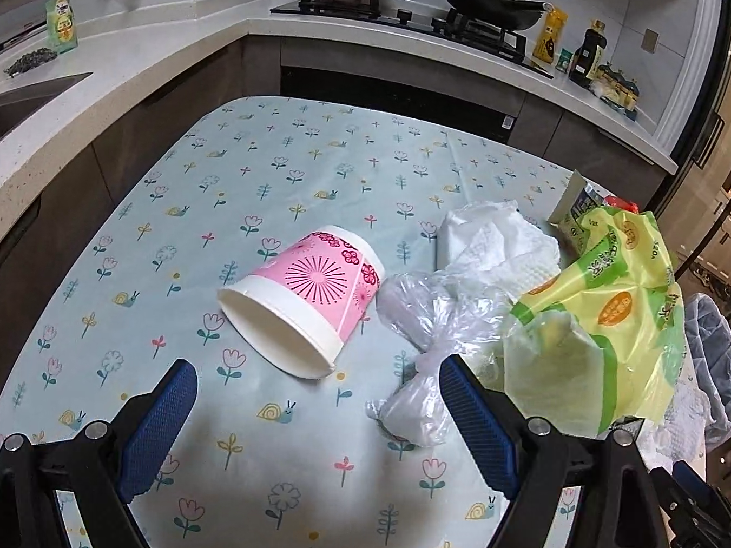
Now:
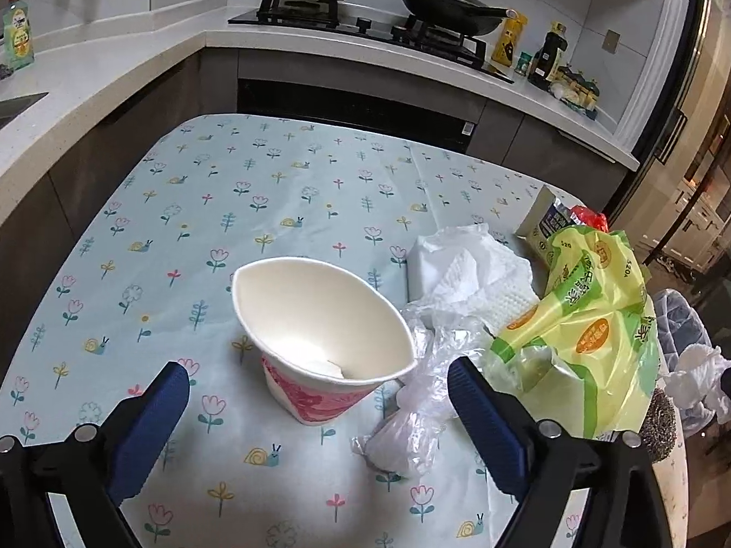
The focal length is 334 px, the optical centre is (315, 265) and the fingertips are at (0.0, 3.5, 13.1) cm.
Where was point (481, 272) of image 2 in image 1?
[508, 247]
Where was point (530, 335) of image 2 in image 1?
[550, 301]
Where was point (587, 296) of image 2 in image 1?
[611, 270]
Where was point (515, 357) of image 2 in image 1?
[534, 320]
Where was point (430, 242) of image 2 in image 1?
[459, 215]
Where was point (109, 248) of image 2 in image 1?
[147, 212]
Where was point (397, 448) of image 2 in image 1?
[412, 412]
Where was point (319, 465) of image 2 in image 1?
[332, 426]
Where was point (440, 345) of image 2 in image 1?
[462, 312]
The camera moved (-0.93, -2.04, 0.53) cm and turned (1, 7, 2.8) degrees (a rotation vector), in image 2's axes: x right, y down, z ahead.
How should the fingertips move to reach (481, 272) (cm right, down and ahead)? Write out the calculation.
Same point in image 1: (508, 247)
Lens distortion: too large to triangulate
Depth ≈ 21.0 cm
Right of the camera ≈ 11.5 cm
Down from the camera ≈ 0.5 cm
From the fingertips = (right, down, depth) - fingertips = (11.5, 0.5, 21.0) - (0.0, 3.5, 13.1) = (11.5, -3.0, 7.9) cm
Between the fingers? no
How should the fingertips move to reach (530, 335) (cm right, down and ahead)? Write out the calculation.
Same point in image 1: (550, 301)
Lens distortion: too large to triangulate
Depth ≈ 14.8 cm
Right of the camera ≈ 11.4 cm
Down from the camera ≈ 3.7 cm
From the fingertips = (right, down, depth) - fingertips = (11.4, 3.7, 14.8) - (0.0, 3.5, 13.1) = (11.4, 0.2, 1.7) cm
Between the fingers? no
